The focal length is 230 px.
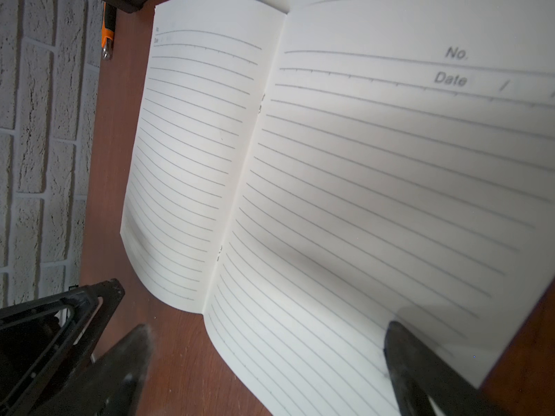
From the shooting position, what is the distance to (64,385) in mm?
172

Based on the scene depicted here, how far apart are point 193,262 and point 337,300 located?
12.0 centimetres

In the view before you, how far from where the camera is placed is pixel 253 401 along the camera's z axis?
0.148 m

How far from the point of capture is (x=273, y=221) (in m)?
0.138

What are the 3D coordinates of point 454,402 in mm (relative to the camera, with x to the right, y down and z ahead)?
(47, 48, 64)

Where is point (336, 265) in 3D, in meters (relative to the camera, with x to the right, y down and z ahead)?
(0.028, 0.026, 0.113)

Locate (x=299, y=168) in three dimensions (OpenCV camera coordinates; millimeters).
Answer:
(12, -20, 127)

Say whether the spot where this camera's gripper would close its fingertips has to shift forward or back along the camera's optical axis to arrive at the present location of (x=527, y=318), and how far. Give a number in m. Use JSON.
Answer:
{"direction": "back", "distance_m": 0.021}

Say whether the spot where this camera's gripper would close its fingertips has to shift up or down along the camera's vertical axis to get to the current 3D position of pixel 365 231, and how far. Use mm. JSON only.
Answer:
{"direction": "up", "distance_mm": 40}

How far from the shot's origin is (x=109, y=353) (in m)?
0.076

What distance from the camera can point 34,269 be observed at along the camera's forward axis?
0.480 metres

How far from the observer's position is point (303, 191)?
0.125 m

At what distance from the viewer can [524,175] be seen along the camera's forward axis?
0.247 ft

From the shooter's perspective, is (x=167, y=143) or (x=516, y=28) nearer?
(x=516, y=28)

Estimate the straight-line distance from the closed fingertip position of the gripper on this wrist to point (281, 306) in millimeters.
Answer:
38

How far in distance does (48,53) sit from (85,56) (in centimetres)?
5.9

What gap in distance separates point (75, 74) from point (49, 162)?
176 mm

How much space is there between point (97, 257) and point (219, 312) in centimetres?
35.1

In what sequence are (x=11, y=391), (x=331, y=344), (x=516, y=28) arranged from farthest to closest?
(x=11, y=391)
(x=331, y=344)
(x=516, y=28)

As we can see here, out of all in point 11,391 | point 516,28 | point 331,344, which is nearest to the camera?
point 516,28

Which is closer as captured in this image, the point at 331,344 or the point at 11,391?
the point at 331,344

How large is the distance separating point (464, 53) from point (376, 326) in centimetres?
10.2

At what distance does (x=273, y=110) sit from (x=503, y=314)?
131 millimetres

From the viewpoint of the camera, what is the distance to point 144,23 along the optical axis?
0.959 ft

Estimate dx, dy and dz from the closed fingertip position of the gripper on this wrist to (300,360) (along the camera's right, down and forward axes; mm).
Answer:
(14, 26, 29)

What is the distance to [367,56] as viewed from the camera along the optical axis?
4.08 inches

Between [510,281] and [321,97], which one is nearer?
[510,281]
